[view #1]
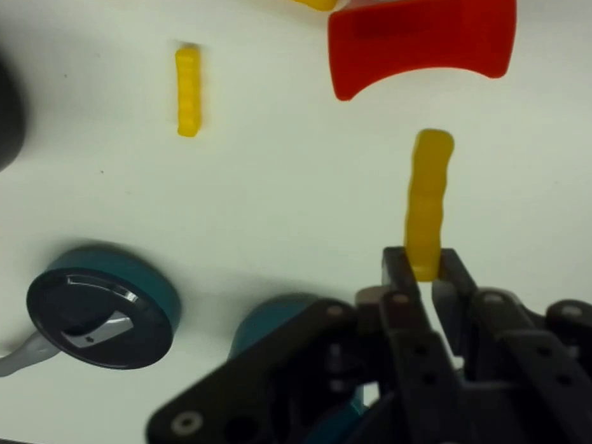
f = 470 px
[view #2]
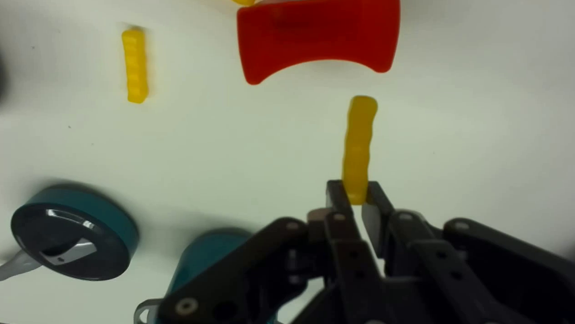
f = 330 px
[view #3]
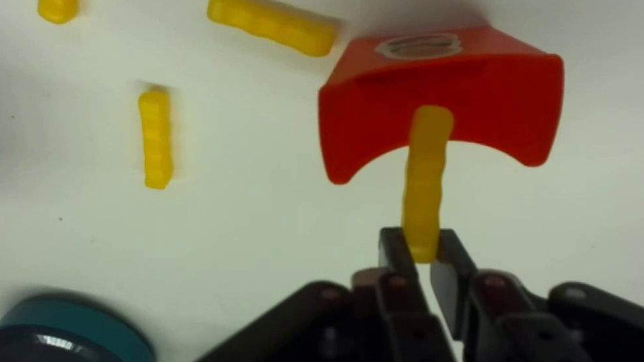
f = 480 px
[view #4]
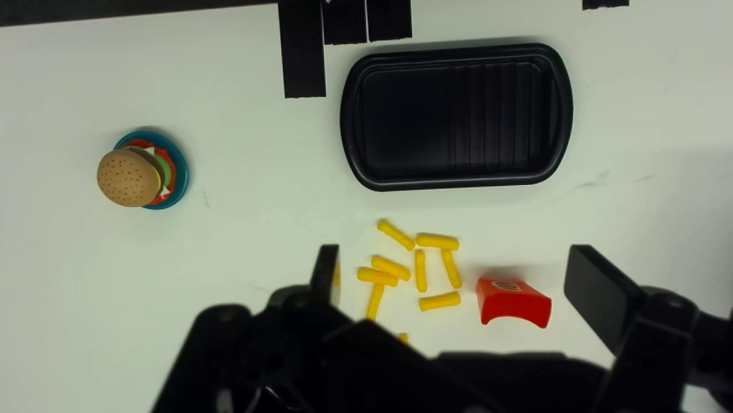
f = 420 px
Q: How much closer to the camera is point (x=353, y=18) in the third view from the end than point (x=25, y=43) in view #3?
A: 69 mm
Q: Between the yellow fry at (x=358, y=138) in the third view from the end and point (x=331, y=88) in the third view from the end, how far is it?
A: about 101 mm
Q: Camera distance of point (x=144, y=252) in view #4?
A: about 566 mm
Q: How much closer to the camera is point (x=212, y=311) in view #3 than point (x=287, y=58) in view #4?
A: 177 mm
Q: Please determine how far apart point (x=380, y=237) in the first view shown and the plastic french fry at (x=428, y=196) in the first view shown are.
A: about 184 mm
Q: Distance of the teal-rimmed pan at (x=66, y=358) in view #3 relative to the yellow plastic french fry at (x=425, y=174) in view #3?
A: about 276 mm
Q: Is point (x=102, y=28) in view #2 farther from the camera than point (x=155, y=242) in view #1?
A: no
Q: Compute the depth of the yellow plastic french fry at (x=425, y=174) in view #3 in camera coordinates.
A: about 157 mm
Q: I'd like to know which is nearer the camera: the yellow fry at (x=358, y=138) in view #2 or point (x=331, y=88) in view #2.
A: the yellow fry at (x=358, y=138) in view #2
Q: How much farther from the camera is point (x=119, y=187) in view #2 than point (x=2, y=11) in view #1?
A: 44 mm
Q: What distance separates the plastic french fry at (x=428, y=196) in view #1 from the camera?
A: about 154 mm
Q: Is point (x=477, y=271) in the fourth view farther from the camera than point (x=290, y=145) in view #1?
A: yes
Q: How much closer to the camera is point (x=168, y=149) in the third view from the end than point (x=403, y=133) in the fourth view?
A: 205 mm
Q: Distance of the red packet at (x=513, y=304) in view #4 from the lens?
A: about 481 mm
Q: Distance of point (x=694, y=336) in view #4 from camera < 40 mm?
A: no
